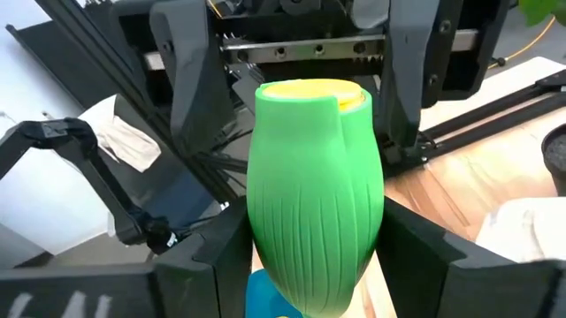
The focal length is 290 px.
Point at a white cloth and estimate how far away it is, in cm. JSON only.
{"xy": [125, 141], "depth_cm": 162.8}
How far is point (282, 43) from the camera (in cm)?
14.9
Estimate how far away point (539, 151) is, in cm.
49.8
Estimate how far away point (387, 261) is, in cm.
9.0
